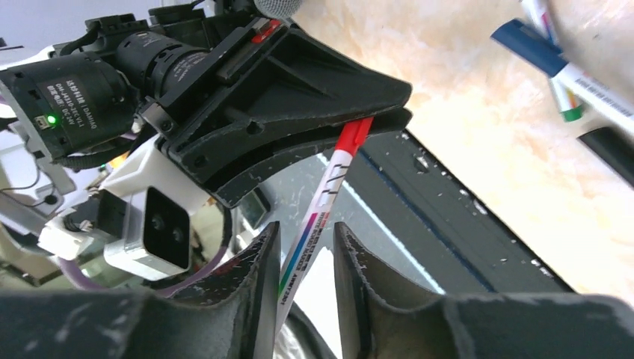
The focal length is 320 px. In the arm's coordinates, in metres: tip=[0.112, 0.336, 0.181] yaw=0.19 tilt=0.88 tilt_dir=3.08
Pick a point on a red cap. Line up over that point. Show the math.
Red cap: pixel (355, 131)
Spot straight below the gripper: (308, 226)
Offset right in the image ≈ -0.016 m (measured parallel to the ground, though from here the point appears right of the landing spot)
Offset up in the image ≈ 0.026 m
Image right, in the arm's axes = (cos(yaw), sin(yaw)) = (cos(0.19), sin(0.19)) = (0.982, 0.189)
Image up, in the arm's axes = (-sin(yaw), cos(yaw)) = (-0.189, 0.982)
Move = offset right * image right + offset up * image up = -0.016 * (0.982, 0.189) + 0.026 * (-0.189, 0.982) = (-0.021, 0.023) m
New position = tip + move = (0.112, 0.336) + (-0.021, 0.023) = (0.091, 0.359) m
Distance to move = sqrt((-0.021)^2 + 0.023^2) = 0.031 m
Lined up before the move (within 0.02 m)? 0.031 >= 0.02, so no
